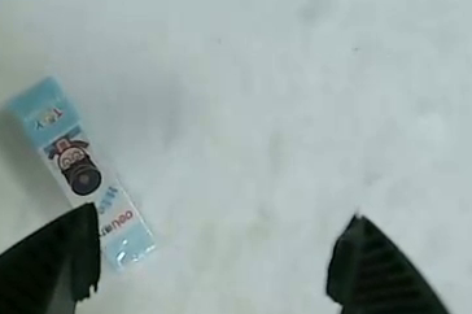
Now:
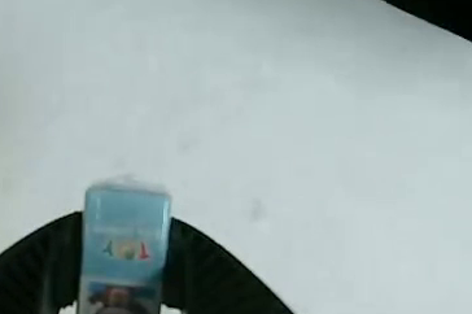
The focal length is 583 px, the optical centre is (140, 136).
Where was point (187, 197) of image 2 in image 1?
[188, 14]
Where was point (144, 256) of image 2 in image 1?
moved
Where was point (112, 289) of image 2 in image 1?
moved
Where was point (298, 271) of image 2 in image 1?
[381, 101]
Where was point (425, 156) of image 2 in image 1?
out of view
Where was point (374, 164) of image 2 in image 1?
out of view
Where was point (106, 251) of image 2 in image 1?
moved
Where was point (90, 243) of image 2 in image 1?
moved
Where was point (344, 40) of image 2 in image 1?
out of view
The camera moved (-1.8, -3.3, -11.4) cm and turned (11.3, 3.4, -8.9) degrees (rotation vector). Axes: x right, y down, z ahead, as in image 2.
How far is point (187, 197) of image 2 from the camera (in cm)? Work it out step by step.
In image 1: (188, 14)
Lens distortion: small
With the camera's turn undone = (188, 14) rotated by (-11.3, -3.4, 8.9) degrees = (162, 137)
Parallax in y = 137 − 197 = -60 px
Pixels from centre = 137 − 136 = 1 px
Depth = (focal length × move down − pixels from centre × move ahead) ÷ parallax = (583 × (-3.3) − 1 × (-11.4)) ÷ (-60) = (-1923.9 − (-11.4)) ÷ (-60) = -1912.5 ÷ (-60) = 31.9 cm
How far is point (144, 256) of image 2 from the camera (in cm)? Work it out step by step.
In image 1: it moved, so can't triangulate
Depth ≈ 12.8 cm
